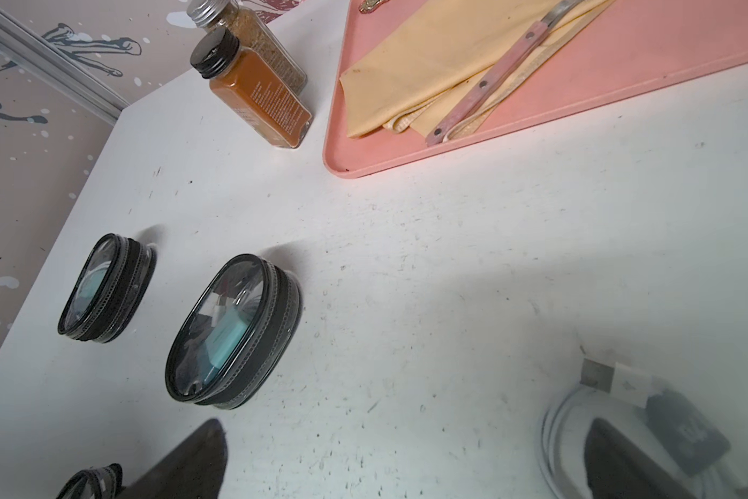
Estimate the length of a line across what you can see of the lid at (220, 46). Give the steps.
Actual span ≈ 4.0 cm
Opposite edges: (197, 70), (233, 34)
Apparent span = √((233 - 197)² + (70 - 34)²) = 51 px
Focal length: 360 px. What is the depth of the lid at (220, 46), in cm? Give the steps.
Depth = focal length × actual span / apparent span = 360 × 4.0 / 51 = 28.2 cm
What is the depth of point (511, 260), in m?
0.215
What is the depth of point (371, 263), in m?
0.262
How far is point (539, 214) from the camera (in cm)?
21.9
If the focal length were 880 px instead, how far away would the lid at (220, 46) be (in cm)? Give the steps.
Depth = focal length × actual span / apparent span = 880 × 4.0 / 51 = 69.0 cm
